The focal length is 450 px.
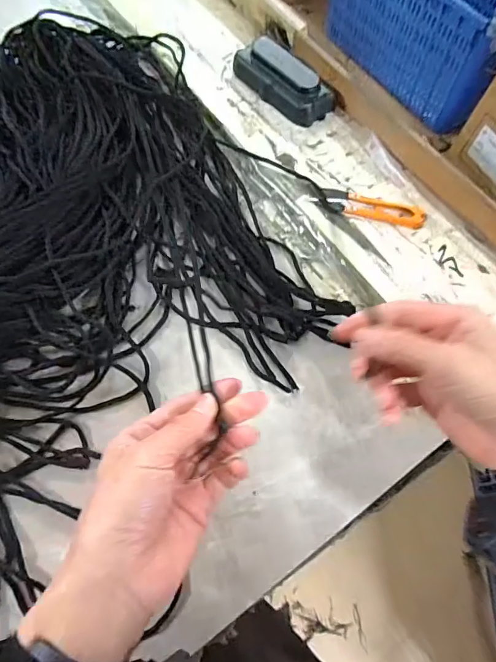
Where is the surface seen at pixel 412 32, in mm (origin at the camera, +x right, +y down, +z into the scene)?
(450, -816, 1222)

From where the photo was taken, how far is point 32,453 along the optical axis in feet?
1.034

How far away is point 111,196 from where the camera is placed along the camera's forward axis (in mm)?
387

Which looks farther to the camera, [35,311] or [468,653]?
[468,653]

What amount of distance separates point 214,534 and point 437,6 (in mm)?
1357

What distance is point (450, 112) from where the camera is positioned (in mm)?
1273

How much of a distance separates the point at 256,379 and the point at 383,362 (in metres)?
0.105

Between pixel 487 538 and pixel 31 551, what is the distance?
27.9cm

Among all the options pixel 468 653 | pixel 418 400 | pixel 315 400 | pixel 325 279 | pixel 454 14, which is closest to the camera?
pixel 418 400

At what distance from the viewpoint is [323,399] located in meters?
0.339

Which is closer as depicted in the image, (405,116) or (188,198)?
(188,198)

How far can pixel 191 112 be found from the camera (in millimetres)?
433

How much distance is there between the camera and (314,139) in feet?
1.390

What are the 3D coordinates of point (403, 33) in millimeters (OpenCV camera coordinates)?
(434, -832, 1248)

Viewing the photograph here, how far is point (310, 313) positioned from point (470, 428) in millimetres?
147

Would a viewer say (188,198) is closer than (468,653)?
Yes

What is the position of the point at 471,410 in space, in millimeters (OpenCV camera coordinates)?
(124, 44, 248)

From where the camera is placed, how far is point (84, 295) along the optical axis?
13.75 inches

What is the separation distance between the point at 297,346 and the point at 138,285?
140 millimetres

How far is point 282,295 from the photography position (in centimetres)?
36.6

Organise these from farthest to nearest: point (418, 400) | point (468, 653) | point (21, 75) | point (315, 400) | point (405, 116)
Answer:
point (405, 116), point (468, 653), point (21, 75), point (315, 400), point (418, 400)

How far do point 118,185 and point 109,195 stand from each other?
1.3 cm

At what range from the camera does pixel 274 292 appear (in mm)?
367
